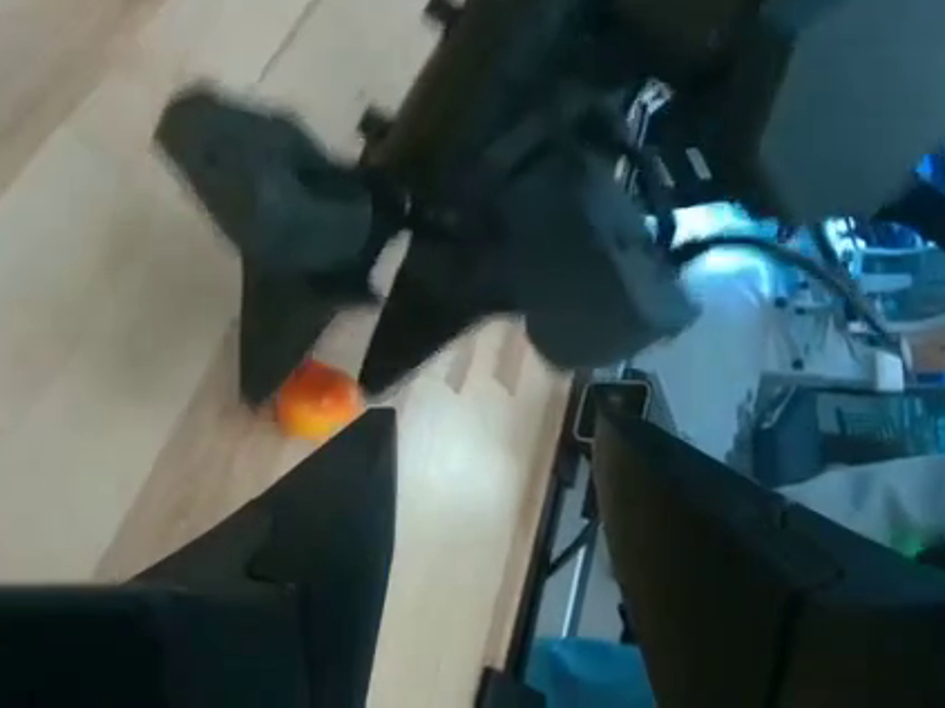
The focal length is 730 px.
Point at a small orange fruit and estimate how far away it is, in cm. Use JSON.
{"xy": [320, 396], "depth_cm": 27.9}
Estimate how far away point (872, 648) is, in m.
0.049
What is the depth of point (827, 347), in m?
3.912
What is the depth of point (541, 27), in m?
0.188
